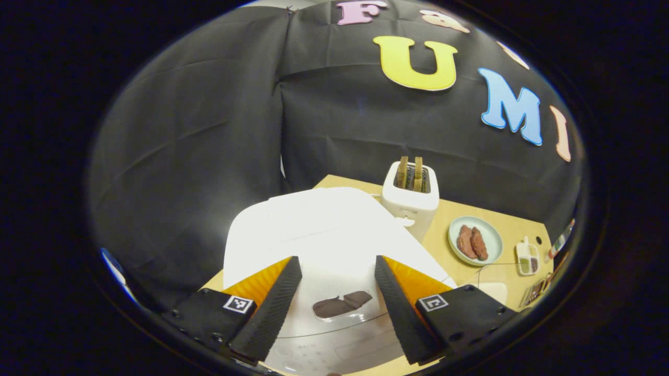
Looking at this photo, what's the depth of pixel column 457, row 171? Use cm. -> I'd say 46.2 centimeters.
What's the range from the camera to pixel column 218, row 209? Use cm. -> I'd estimate 52.5 centimeters.
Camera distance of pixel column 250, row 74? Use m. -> Around 0.429 meters.
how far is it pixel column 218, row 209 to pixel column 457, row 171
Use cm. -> Roughly 88.9 centimeters.
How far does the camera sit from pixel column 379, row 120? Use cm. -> 50.7 centimeters, roughly.
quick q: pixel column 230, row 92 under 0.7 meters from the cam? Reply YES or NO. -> YES.
